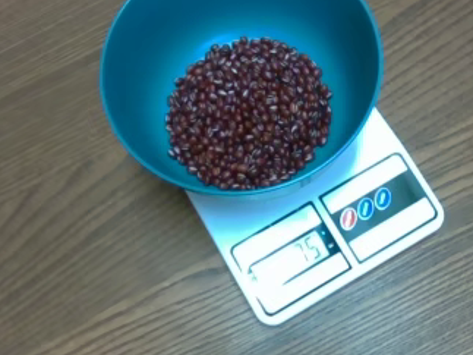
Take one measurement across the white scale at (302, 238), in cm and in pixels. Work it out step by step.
Actual size: about 15.2 cm
Opposite edges: (226, 263), (408, 157)
Size in the image = sqrt((408 - 226)^2 + (263 - 157)^2) = 211 px
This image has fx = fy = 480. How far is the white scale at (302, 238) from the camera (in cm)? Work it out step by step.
Depth = focal length * actual size / size in the image = 480 * 15.2 / 211 = 34.6 cm
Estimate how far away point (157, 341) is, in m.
0.343
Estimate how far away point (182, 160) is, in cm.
32.3
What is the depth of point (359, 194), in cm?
34.1
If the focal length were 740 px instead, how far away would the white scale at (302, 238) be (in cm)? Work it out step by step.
Depth = focal length * actual size / size in the image = 740 * 15.2 / 211 = 53.3 cm
